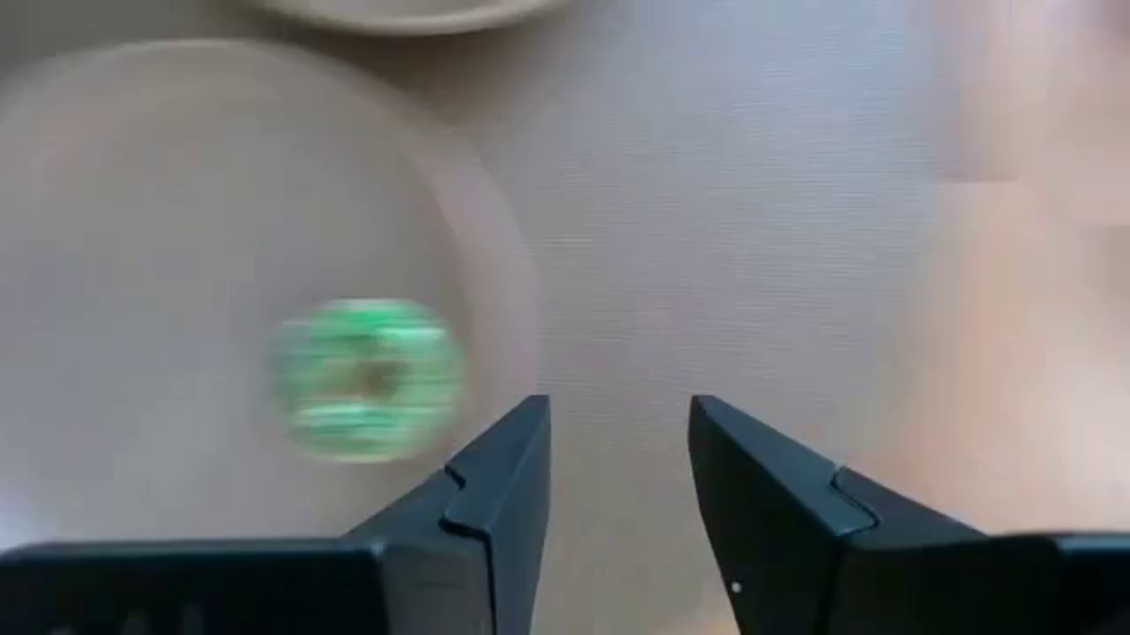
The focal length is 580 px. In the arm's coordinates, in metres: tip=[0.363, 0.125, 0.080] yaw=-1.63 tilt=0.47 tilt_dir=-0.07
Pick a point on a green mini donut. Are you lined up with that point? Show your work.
Green mini donut: pixel (371, 358)
Spot straight below the gripper: (601, 403)
Error right in the image ≈ -0.078 m
Error up in the image ≈ 0.014 m
Image right, in the arm's axes = (cos(yaw), sin(yaw)) = (cos(-1.63), sin(-1.63)) = (-0.059, -0.998)
Image up, in the arm's axes = (-sin(yaw), cos(yaw)) = (0.998, -0.059)
Move = error right × image right + error up × image up = -0.078 × (-0.059, -0.998) + 0.014 × (0.998, -0.059) = (0.019, 0.077) m
New position = tip + move = (0.363, 0.125) + (0.019, 0.077) = (0.382, 0.202) m
Length of the move = √(0.019² + 0.077²) = 0.079 m
Lined up (within 0.02 m)? 0.079 ≥ 0.02, so no
